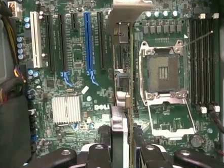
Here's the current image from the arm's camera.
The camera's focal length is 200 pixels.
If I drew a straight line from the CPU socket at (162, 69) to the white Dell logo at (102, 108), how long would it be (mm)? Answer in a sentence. As the crow flies, the CPU socket at (162, 69) to the white Dell logo at (102, 108) is 116 mm.
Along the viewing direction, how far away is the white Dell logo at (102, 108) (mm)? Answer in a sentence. Along the camera's viewing axis, the white Dell logo at (102, 108) is 326 mm out.
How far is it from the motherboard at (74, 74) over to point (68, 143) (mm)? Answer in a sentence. Measured point to point, the motherboard at (74, 74) and point (68, 143) are 115 mm apart.
